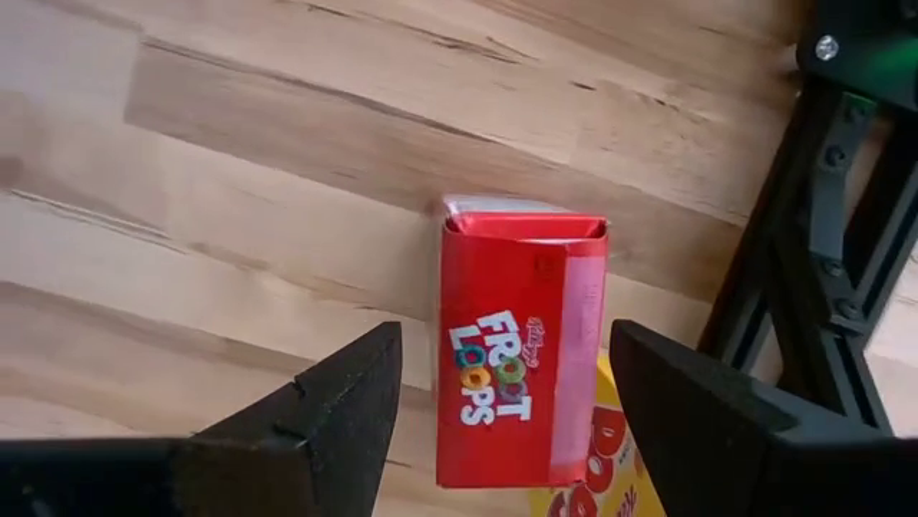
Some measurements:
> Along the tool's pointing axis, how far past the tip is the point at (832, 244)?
about 9.2 cm
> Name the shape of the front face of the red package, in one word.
Rectangular
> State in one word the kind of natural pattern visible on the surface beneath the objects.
Woodgrain
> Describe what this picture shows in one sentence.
A red Froot Loops box sits between the black jaws of a gripper above a light wooden surface, with a yellow package partly hidden behind it and a black metal frame at the right.
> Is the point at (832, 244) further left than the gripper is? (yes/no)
no
